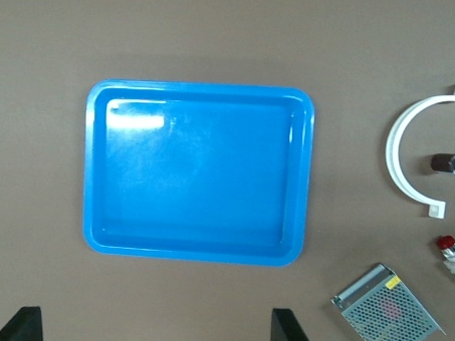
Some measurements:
Prompt: Quick one: is the blue tray near (101, 238) under 20 centimetres wide? Return a boolean.
Response: False

Prompt: depth from camera for the capacitor near (448, 163)
Response: 54.2 centimetres.

Prompt: How much distance separates the camera from the blue tray near (101, 238)?
Response: 61.0 centimetres.

